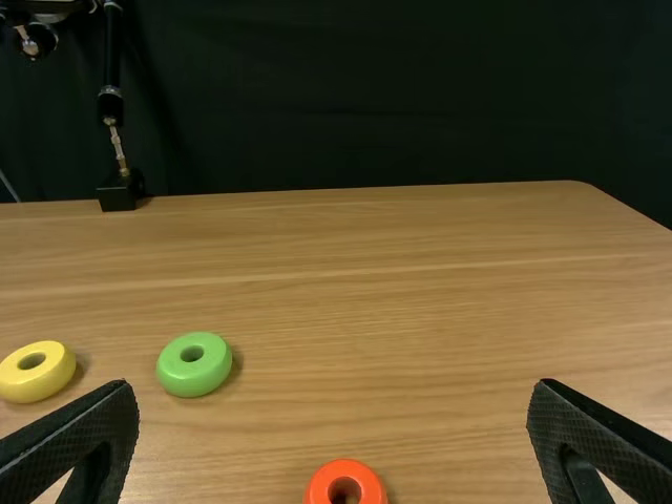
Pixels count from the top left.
Query: How much distance separates the camera from the point at 55,195? No need to be exact.
Result: 70 cm.
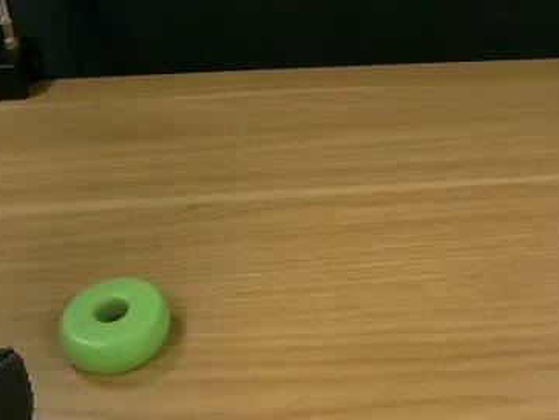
Query: How much distance separates the camera from the point at 409,323? No need to be exact.
Result: 32 cm.
